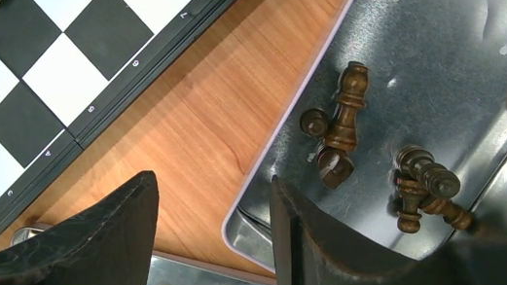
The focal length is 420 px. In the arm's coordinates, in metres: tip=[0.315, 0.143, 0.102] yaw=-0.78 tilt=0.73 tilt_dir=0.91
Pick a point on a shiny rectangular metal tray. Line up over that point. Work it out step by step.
Shiny rectangular metal tray: at (457, 15)
Where the gripper would land: (237, 142)
Error right in the picture: about 0.111 m
Error up in the picture: about 0.066 m
Picture right, in the arm's axes = (cos(yaw), sin(yaw)) = (cos(-0.78), sin(-0.78)) = (0.711, -0.703)
Picture up, in the arm's axes = (-sin(yaw), cos(yaw)) = (0.703, 0.711)
Move = error right * picture right + error up * picture up = 0.111 * (0.711, -0.703) + 0.066 * (0.703, 0.711) = (0.125, -0.031) m
New position = tip + move = (0.315, 0.143) + (0.125, -0.031) = (0.440, 0.112) m
Length of the move = sqrt(0.125^2 + (-0.031)^2) = 0.129 m
Lined up already (within 0.02 m)? 0.129 >= 0.02, so no
